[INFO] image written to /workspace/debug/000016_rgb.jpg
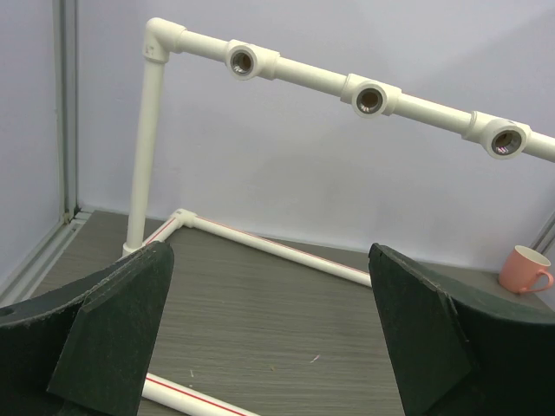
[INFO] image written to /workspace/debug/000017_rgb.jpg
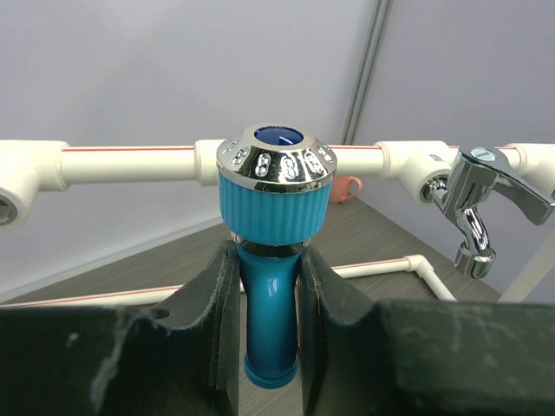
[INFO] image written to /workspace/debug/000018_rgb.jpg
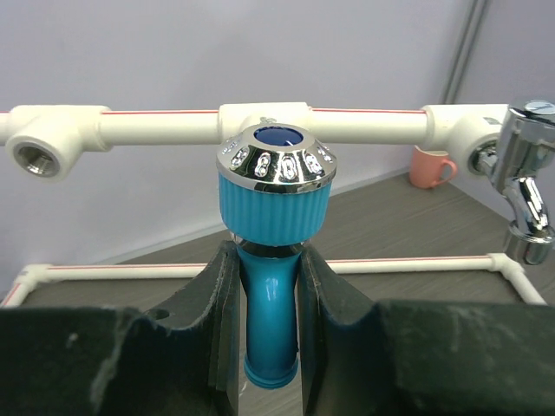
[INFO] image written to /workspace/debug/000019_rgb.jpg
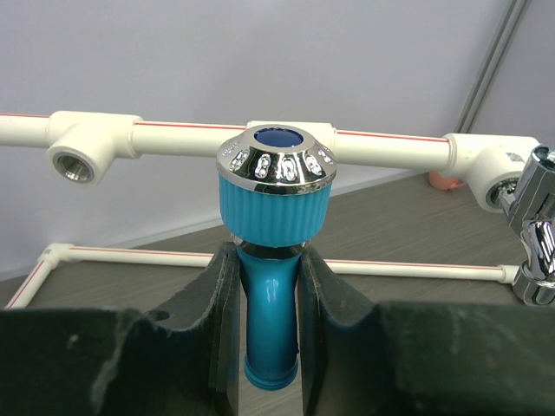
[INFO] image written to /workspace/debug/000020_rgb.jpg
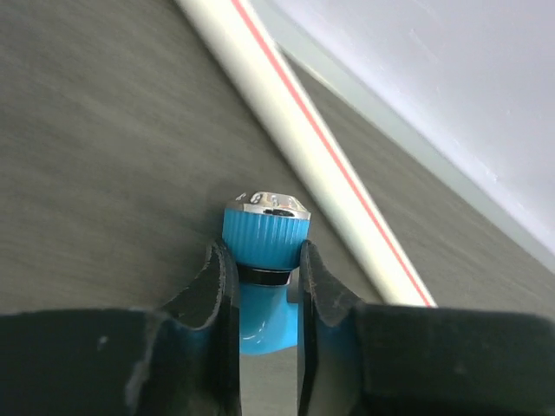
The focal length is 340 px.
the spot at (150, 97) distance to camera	15 centimeters.
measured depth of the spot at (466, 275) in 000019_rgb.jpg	63 centimeters.
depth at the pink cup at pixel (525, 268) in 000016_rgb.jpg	82 centimeters.
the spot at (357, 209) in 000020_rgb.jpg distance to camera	18 centimeters.
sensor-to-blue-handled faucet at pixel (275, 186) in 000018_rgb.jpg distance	10 centimeters.
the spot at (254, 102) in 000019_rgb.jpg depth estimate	64 centimeters.
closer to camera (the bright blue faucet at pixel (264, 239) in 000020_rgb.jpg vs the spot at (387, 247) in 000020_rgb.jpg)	The bright blue faucet at pixel (264, 239) in 000020_rgb.jpg.
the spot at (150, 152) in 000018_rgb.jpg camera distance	61 centimeters.
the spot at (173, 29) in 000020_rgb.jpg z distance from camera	15 centimeters.
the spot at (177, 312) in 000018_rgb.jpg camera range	8 centimeters.
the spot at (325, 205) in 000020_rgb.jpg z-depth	19 centimeters.
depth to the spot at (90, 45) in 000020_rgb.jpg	13 centimeters.
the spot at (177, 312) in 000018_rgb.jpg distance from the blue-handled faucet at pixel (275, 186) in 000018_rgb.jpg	4 centimeters.
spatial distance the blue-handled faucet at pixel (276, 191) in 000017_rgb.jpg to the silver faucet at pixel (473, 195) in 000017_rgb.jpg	20 centimeters.
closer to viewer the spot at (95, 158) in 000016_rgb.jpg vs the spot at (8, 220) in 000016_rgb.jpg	The spot at (8, 220) in 000016_rgb.jpg.
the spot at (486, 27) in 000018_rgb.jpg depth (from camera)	74 centimeters.
